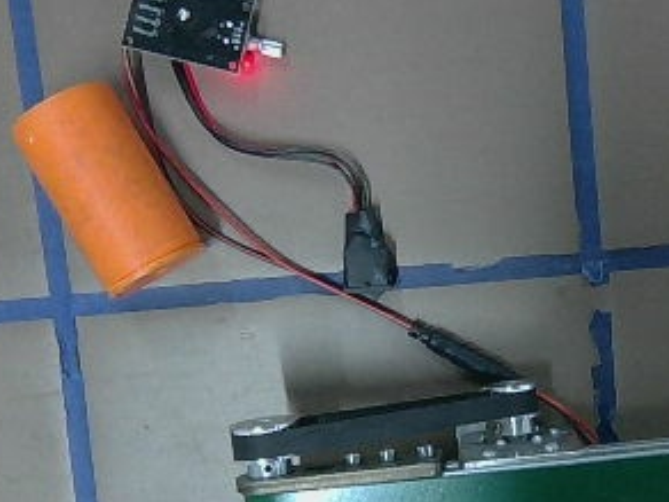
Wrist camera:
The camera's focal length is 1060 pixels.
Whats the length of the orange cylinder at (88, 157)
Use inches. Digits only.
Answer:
3.1
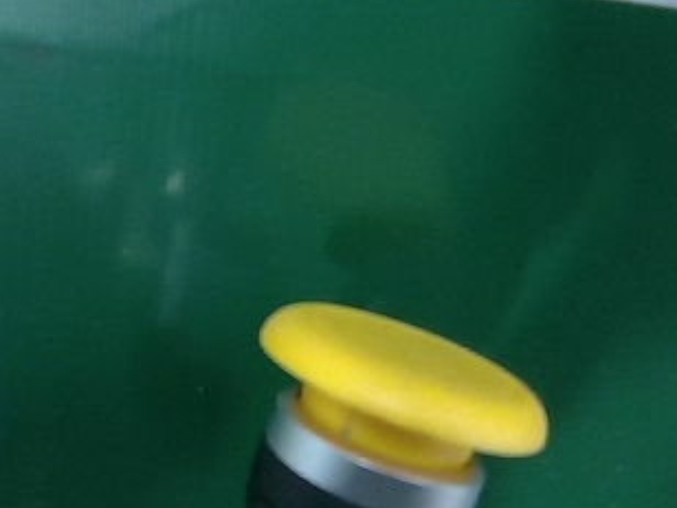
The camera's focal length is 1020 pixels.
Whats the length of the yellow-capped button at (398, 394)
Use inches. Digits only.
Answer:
1.6
